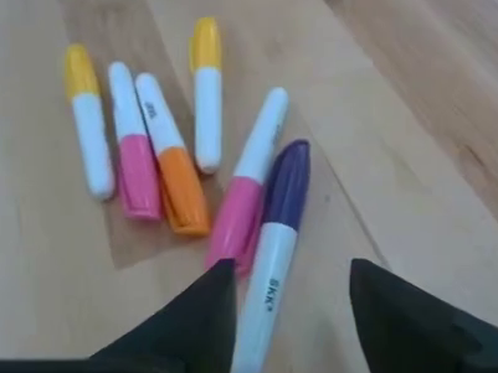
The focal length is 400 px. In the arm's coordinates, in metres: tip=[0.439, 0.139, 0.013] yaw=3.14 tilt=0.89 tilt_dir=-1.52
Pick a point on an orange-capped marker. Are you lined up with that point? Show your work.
Orange-capped marker: at (172, 174)
Where the gripper would land, going straight down: (291, 301)
Offset right in the image ≈ -0.042 m
Offset up in the image ≈ 0.046 m
Image right, in the arm's axes = (cos(yaw), sin(yaw)) = (cos(3.14), sin(3.14)) = (-1.000, 0.002)
Image up, in the arm's axes = (-sin(yaw), cos(yaw)) = (-0.002, -1.000)
Move = offset right × image right + offset up × image up = -0.042 × (-1.000, 0.002) + 0.046 × (-0.002, -1.000) = (0.042, -0.046) m
Goal = tip + move = (0.439, 0.139) + (0.042, -0.046) = (0.481, 0.093) m
Distance to move = √(0.042² + (-0.046)²) = 0.062 m
Lined up (within 0.02 m)? 0.062 ≥ 0.02, so no
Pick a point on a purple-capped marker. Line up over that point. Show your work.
Purple-capped marker: at (272, 257)
Where the gripper would land, going straight down: (291, 301)
Offset right in the image ≈ -0.005 m
Offset up in the image ≈ 0.012 m
Image right, in the arm's axes = (cos(yaw), sin(yaw)) = (cos(3.14), sin(3.14)) = (-1.000, 0.002)
Image up, in the arm's axes = (-sin(yaw), cos(yaw)) = (-0.002, -1.000)
Move = offset right × image right + offset up × image up = -0.005 × (-1.000, 0.002) + 0.012 × (-0.002, -1.000) = (0.005, -0.012) m
Goal = tip + move = (0.439, 0.139) + (0.005, -0.012) = (0.444, 0.127) m
Distance to move = √(0.005² + (-0.012)²) = 0.013 m
Lined up to begin with (within 0.02 m)? 0.013 < 0.02, so yes
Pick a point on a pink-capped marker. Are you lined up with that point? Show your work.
Pink-capped marker: at (246, 201)
Where the gripper would land, going straight down: (291, 301)
Offset right in the image ≈ -0.014 m
Offset up in the image ≈ 0.033 m
Image right, in the arm's axes = (cos(yaw), sin(yaw)) = (cos(3.14), sin(3.14)) = (-1.000, 0.002)
Image up, in the arm's axes = (-sin(yaw), cos(yaw)) = (-0.002, -1.000)
Move = offset right × image right + offset up × image up = -0.014 × (-1.000, 0.002) + 0.033 × (-0.002, -1.000) = (0.014, -0.033) m
Goal = tip + move = (0.439, 0.139) + (0.014, -0.033) = (0.453, 0.106) m
Distance to move = √(0.014² + (-0.033)²) = 0.036 m
Lined up (within 0.02 m)? 0.036 ≥ 0.02, so no
